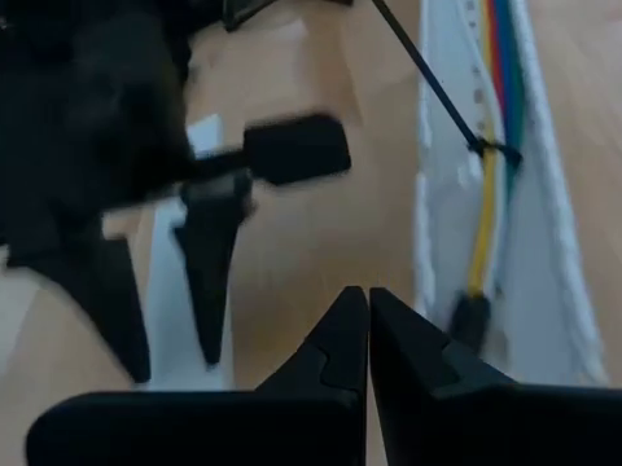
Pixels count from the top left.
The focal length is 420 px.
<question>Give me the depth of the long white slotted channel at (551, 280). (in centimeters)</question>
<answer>17cm, roughly.</answer>
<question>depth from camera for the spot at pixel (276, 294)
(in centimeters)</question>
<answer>I'd say 22cm.</answer>
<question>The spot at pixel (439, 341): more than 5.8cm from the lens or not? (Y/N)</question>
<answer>Y.</answer>
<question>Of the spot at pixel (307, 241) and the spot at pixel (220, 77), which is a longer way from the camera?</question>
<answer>The farther one is the spot at pixel (220, 77).</answer>
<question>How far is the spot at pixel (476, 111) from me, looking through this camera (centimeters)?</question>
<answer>Somewhere near 24cm.</answer>
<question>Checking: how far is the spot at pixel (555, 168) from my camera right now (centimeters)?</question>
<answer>Close to 20cm.</answer>
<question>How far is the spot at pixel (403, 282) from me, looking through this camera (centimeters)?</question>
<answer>I'd estimate 20cm.</answer>
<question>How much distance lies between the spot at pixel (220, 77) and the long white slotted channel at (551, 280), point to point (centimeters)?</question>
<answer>33cm or so.</answer>
